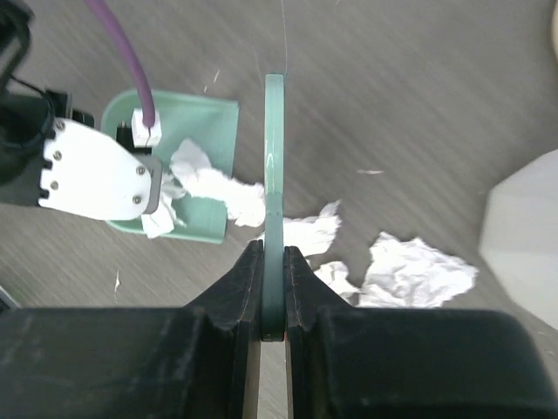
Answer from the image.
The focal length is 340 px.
What is the direct line distance between the point at [533, 67] and the point at [305, 113]? Use millimetres. No need to be exact.
226 millimeters.

how far past the point at [94, 157] is the point at [305, 113], depth-wise
Use millimetres. No need to be exact.
131 millimeters.

I'd like to know the distance between the point at [94, 157] and the point at [323, 194]. Use millimetres. No need to be exact.
211 millimeters.

i need the depth for the point at [323, 194]
Use millimetres. No need to be exact.
350 millimeters.

camera to the point at [540, 49] distance pls
Use millimetres. No need to be exact.
330 millimeters.

Find the depth of the point at [391, 218]. Use millimetres. No need to be exact.
346 millimeters.

Is the point at [297, 381] nearer to the point the photo was taken from than the point at [533, 67]? Answer yes or no.
Yes.

